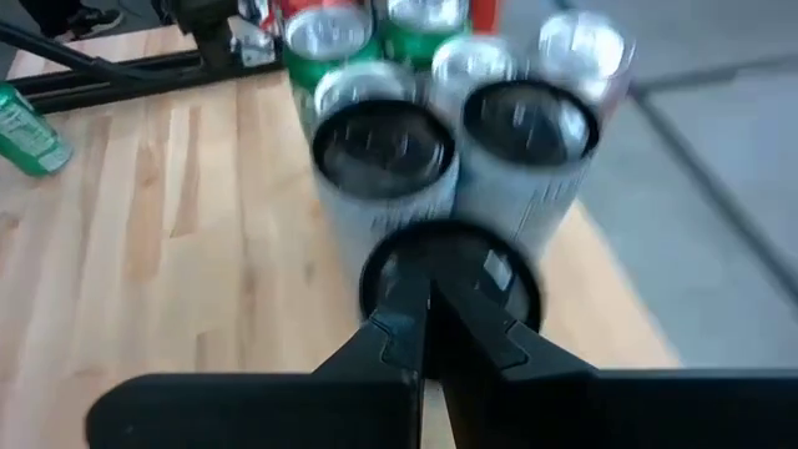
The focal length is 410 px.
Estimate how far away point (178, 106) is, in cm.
61.4
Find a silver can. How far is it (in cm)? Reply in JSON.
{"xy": [586, 49], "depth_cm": 23.7}
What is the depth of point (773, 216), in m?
1.427
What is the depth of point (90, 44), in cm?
70.4
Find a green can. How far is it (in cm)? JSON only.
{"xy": [331, 39], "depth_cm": 24.7}
